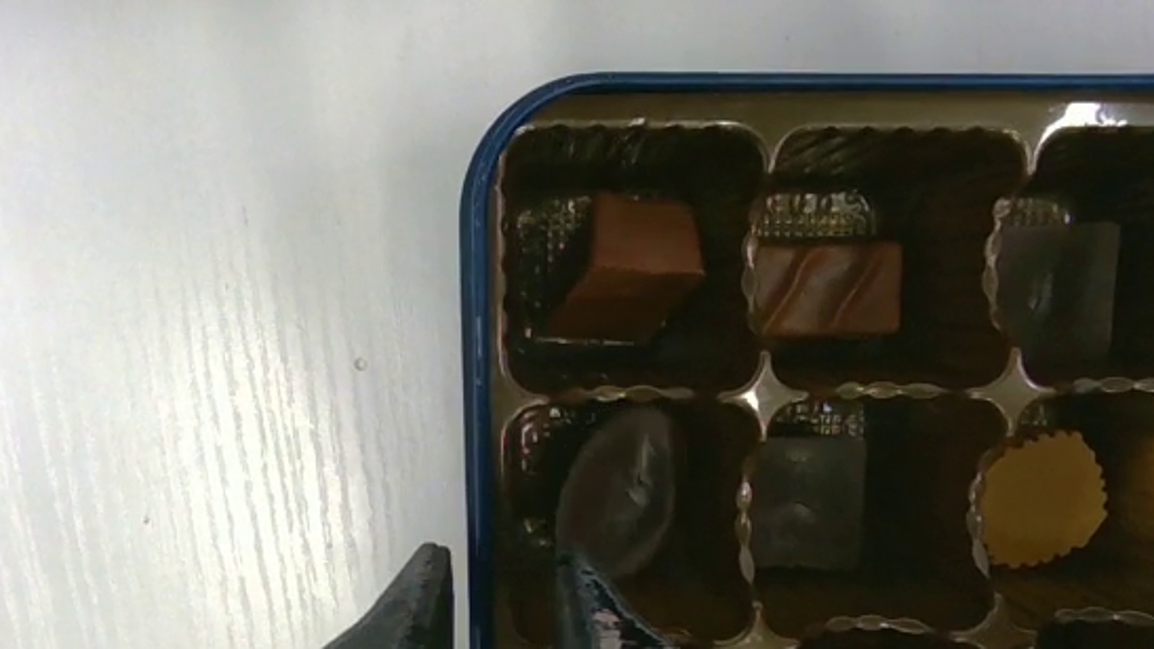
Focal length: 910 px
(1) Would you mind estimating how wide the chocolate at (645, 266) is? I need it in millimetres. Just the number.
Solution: 19
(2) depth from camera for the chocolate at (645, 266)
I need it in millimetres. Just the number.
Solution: 158
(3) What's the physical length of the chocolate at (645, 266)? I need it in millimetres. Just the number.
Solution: 27
